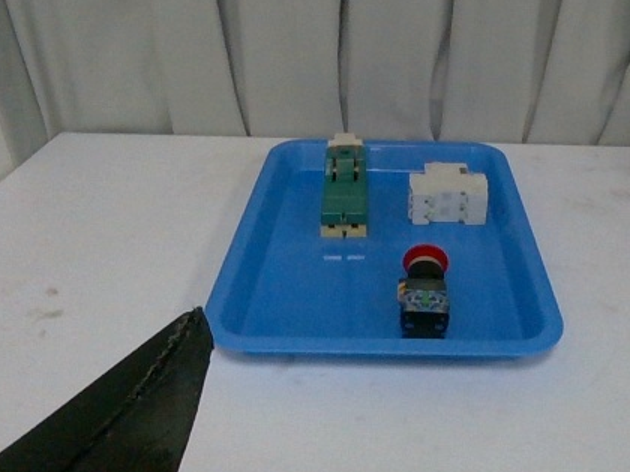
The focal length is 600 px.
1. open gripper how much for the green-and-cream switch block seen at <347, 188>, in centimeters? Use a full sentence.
The real width of the green-and-cream switch block seen at <347, 188> is roughly 4.1cm.
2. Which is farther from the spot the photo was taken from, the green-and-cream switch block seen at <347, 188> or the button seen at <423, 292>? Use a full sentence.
In terms of distance to the camera, between the green-and-cream switch block seen at <347, 188> and the button seen at <423, 292> the larger belongs to the green-and-cream switch block.
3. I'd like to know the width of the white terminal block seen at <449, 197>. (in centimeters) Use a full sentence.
The width of the white terminal block seen at <449, 197> is 7.3cm.
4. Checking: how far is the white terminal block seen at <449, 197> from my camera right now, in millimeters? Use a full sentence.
The distance between the lens and the white terminal block seen at <449, 197> is 570mm.
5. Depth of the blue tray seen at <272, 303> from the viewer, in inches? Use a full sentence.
The camera sees the blue tray seen at <272, 303> at a depth of 19.1in.
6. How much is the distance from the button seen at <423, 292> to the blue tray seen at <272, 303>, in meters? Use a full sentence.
A straight line from the button seen at <423, 292> to the blue tray seen at <272, 303> would be 0.126m long.
